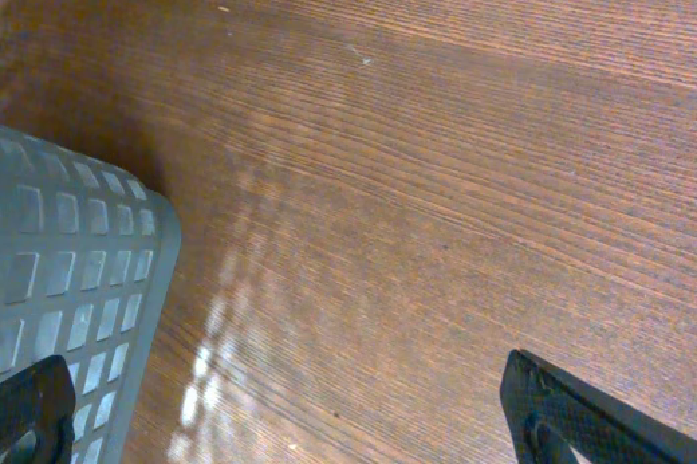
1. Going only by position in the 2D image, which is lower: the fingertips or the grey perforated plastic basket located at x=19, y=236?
the fingertips
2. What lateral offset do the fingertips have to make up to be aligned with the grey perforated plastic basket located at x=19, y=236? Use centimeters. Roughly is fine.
left 12
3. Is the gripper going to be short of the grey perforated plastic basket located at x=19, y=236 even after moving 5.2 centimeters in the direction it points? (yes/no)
yes
